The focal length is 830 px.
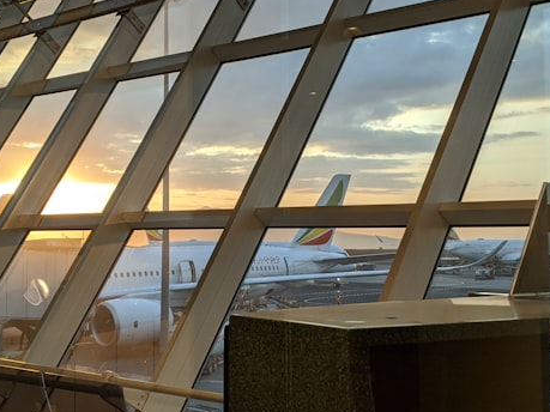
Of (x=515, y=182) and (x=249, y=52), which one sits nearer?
(x=515, y=182)

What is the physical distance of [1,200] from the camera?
4.26 m

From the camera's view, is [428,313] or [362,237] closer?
[428,313]

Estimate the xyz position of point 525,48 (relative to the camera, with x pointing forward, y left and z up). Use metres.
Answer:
(0.89, -0.27, 0.17)

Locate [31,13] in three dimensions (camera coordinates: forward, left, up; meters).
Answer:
(6.65, 1.95, 1.54)

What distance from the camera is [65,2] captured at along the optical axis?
7113mm

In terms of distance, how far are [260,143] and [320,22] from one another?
2.04 ft

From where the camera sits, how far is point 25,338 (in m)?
4.04

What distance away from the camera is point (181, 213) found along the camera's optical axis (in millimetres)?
3770

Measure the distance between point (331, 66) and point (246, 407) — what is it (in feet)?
8.04

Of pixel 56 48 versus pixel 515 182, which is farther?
pixel 56 48

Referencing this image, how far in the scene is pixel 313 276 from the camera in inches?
93.1

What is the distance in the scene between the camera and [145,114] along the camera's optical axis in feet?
17.2

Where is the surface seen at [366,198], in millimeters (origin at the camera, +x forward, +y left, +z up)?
(2752, -301, 26)

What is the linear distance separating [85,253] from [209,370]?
1.50 meters

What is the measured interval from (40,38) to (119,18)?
68 centimetres

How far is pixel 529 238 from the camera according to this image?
3.70 feet

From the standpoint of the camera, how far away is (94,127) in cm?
530

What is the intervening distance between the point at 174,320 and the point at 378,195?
4.11ft

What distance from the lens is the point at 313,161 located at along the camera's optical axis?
304 cm

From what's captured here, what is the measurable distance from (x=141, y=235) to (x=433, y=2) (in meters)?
2.01

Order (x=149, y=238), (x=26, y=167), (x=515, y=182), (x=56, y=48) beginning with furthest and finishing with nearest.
(x=56, y=48) → (x=26, y=167) → (x=149, y=238) → (x=515, y=182)

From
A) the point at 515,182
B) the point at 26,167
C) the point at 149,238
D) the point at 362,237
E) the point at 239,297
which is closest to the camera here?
the point at 515,182
